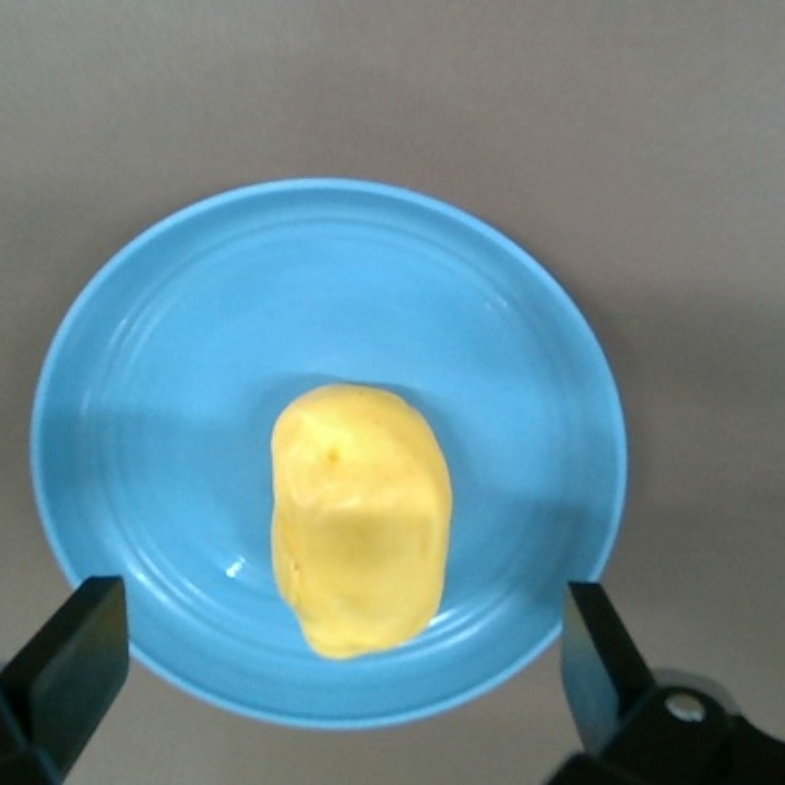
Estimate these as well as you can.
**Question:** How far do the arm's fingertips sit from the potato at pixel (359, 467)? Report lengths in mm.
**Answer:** 65 millimetres.

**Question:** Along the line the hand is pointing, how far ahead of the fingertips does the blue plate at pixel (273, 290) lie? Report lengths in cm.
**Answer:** 9.5 centimetres.

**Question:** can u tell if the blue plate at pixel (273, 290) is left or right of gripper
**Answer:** Left.

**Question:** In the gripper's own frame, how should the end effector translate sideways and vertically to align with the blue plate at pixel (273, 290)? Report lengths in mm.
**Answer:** Left: 31 millimetres / up: 62 millimetres.

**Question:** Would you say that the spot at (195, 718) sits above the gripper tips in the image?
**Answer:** No.

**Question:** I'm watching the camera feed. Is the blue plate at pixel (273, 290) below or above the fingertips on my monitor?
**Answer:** Above.

